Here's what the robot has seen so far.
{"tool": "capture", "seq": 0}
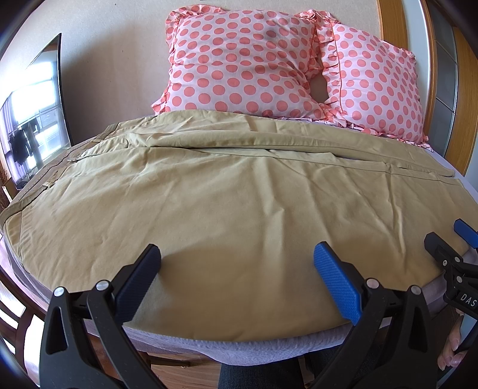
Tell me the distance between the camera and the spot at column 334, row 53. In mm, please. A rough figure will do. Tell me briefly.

386 mm, roughly.

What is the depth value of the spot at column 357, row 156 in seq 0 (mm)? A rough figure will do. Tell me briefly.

Close to 241 mm.

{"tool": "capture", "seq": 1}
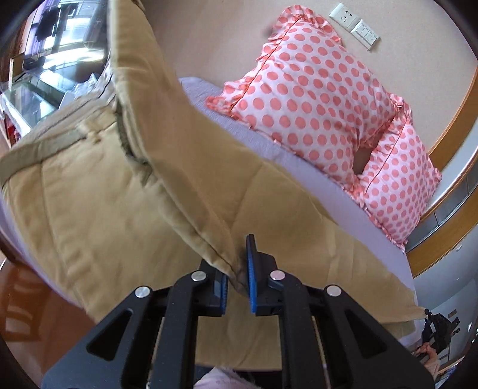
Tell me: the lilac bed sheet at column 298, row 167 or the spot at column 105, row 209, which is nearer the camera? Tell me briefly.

the spot at column 105, row 209

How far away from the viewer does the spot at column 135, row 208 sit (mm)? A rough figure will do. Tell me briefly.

It's about 136 mm away.

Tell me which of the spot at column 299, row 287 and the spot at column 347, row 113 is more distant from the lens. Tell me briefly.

The spot at column 347, row 113, I'd say.

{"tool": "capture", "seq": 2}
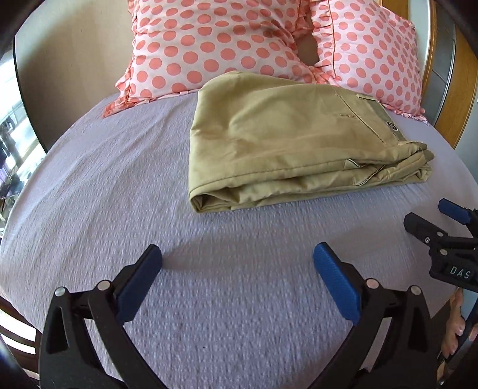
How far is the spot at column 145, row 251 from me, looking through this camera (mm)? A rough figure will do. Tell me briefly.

I'd say 96 mm.

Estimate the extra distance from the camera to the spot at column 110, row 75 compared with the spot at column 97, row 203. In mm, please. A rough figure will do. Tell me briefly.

It's 259 mm farther away.

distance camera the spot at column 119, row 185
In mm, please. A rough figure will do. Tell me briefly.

Roughly 156 mm.

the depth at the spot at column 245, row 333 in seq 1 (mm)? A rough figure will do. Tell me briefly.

121 mm or so.

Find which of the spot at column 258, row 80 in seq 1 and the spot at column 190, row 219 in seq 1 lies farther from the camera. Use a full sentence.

The more distant is the spot at column 258, row 80 in seq 1.

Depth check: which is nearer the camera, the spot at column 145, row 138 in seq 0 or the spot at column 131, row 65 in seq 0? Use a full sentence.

The nearer one is the spot at column 145, row 138 in seq 0.

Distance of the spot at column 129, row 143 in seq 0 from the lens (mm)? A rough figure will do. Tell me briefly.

That's 252 mm.

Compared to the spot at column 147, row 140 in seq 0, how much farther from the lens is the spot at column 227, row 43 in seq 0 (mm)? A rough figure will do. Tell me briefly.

Depth difference is 136 mm.

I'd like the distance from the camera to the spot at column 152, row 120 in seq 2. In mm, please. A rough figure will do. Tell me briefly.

I'd estimate 245 mm.

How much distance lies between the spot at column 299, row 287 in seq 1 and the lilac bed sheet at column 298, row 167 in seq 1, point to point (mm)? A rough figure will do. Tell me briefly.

368 mm

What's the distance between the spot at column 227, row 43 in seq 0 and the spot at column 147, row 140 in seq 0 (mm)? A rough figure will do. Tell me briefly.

That's roughly 374 mm.

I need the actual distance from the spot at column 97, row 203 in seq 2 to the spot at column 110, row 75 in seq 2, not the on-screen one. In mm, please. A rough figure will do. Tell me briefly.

That's roughly 560 mm.

